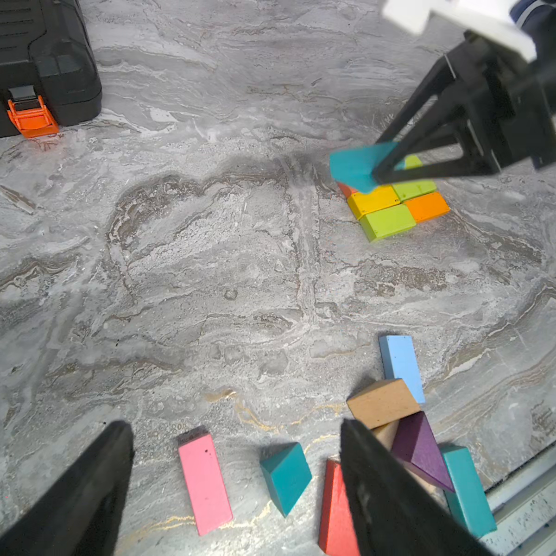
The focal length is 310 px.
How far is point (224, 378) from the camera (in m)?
0.295
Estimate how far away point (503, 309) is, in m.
0.367
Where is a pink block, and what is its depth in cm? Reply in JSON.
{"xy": [212, 510], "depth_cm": 24.7}
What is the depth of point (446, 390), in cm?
32.2
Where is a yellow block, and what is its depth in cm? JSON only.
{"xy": [363, 203], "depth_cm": 37.4}
